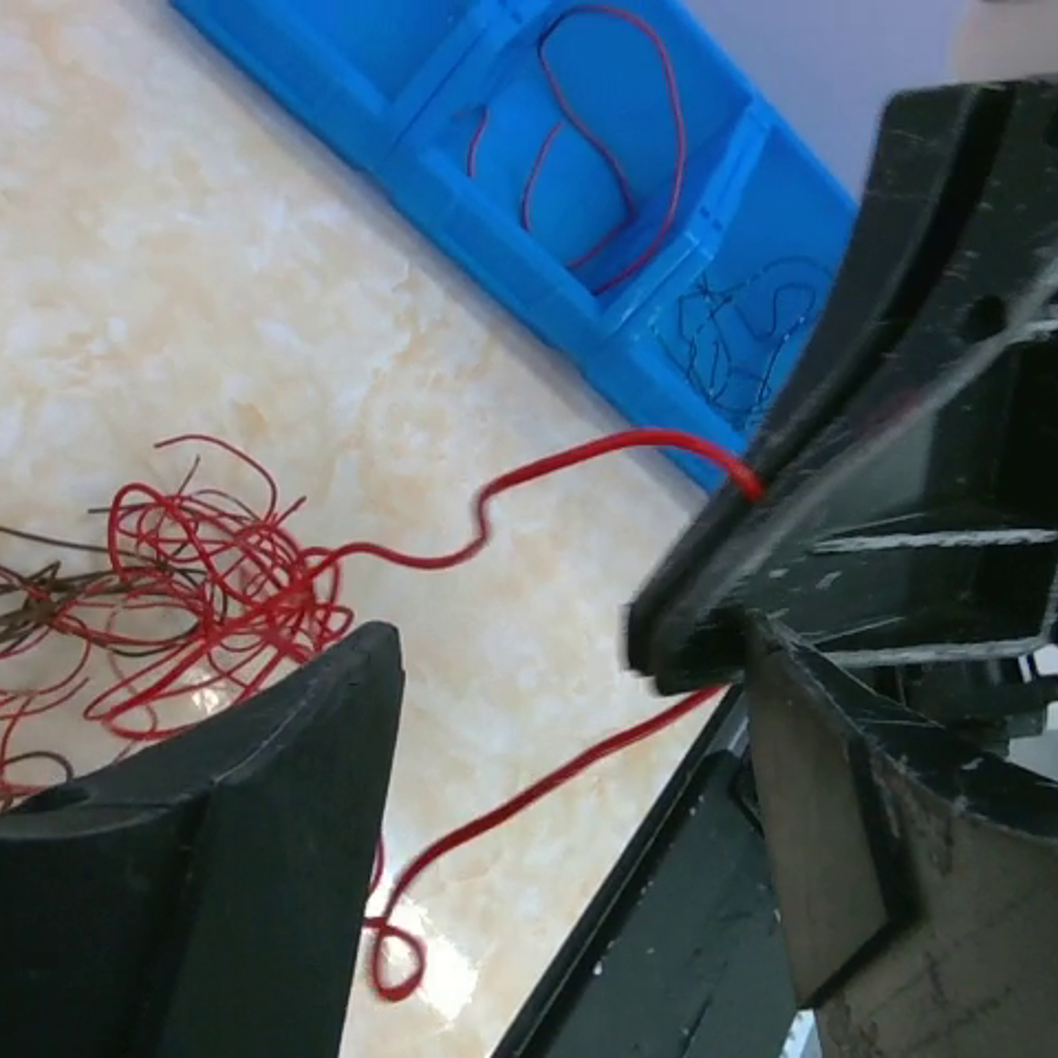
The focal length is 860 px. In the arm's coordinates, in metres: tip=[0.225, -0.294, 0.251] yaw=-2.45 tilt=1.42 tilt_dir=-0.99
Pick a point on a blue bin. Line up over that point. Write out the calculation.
Blue bin: at (479, 221)
Spot straight below the gripper: (201, 833)
Offset right in the picture ≈ 0.066 m
Offset up in the picture ≈ 0.314 m
Picture right, in the arm's axes = (cos(yaw), sin(yaw)) = (cos(-2.45), sin(-2.45)) = (-0.770, -0.638)
Picture up, in the arm's axes = (-sin(yaw), cos(yaw)) = (0.638, -0.770)
Move = offset right × picture right + offset up × picture up = 0.066 × (-0.770, -0.638) + 0.314 × (0.638, -0.770) = (0.150, -0.284) m
New position = tip + move = (0.225, -0.294) + (0.150, -0.284) = (0.375, -0.578) m
Distance to move = √(0.150² + (-0.284)²) = 0.321 m
Already lined up (within 0.02 m)? 0.321 ≥ 0.02, so no
